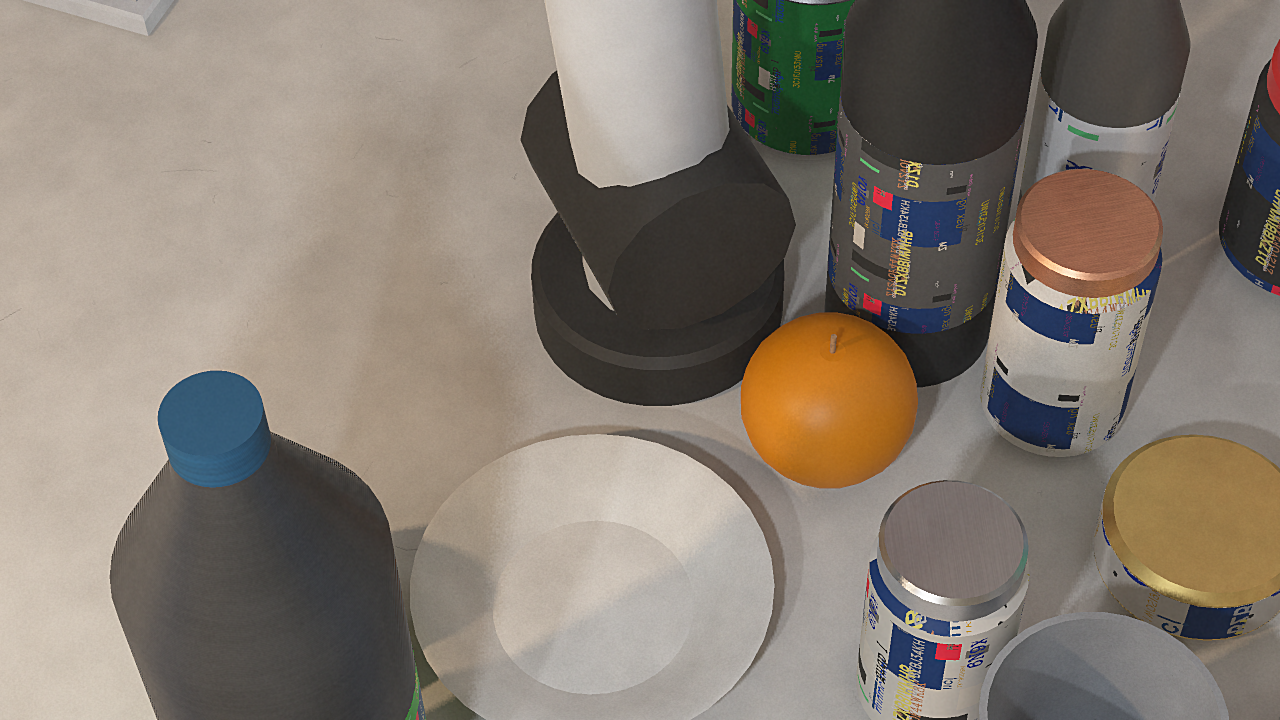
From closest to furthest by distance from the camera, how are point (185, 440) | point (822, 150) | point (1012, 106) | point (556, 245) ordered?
point (185, 440) < point (1012, 106) < point (556, 245) < point (822, 150)

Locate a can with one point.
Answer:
(1193, 537)

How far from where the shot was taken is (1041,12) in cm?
119.5

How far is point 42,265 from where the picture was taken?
1.106 metres

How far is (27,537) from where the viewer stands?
39.95 inches

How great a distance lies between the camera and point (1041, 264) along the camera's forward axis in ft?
3.070

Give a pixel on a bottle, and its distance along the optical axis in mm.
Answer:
[259, 574], 691 mm

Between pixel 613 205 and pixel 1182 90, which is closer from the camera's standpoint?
pixel 613 205

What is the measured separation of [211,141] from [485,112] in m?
0.135

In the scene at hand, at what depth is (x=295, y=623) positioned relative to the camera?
70.1cm

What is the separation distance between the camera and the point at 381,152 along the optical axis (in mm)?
1145

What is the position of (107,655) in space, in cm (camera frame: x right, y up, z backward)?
(-22.2, -12.3, -97.9)

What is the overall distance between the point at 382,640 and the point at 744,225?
31.0cm

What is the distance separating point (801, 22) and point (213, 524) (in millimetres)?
473

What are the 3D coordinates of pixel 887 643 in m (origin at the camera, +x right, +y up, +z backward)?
(0.094, -0.108, -0.894)

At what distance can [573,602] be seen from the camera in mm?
986

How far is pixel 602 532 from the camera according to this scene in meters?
1.006

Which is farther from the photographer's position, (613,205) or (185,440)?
(613,205)

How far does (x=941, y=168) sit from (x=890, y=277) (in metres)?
0.074
